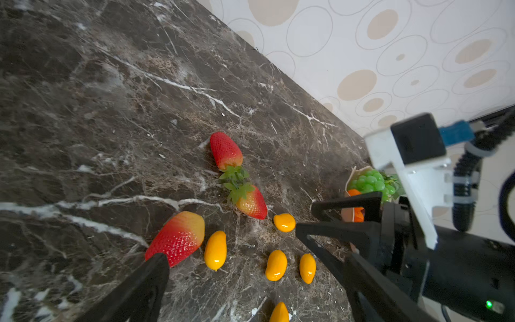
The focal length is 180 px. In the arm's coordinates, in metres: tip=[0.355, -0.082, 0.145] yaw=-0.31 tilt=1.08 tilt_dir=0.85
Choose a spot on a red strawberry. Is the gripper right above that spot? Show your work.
Red strawberry: at (177, 240)
Where the gripper would land: (180, 263)
Gap right in the picture: about -0.008 m
Gap up in the picture: about 0.018 m
Picture right, in the arm's axes = (cos(yaw), sin(yaw)) = (cos(-0.31), sin(-0.31)) = (0.952, -0.305)
Picture up, in the arm's axes = (-sin(yaw), cos(yaw)) = (0.305, 0.952)
Move = gap right * picture right + gap up * picture up = -0.008 * (0.952, -0.305) + 0.018 * (0.305, 0.952) = (-0.002, 0.020) m
Target = tip + move = (0.355, -0.082) + (-0.002, 0.020) = (0.353, -0.062) m
Length of the move = sqrt((-0.002)^2 + 0.020^2) = 0.02010 m
Lined up (within 0.02 m)? 0.02010 >= 0.02, so no
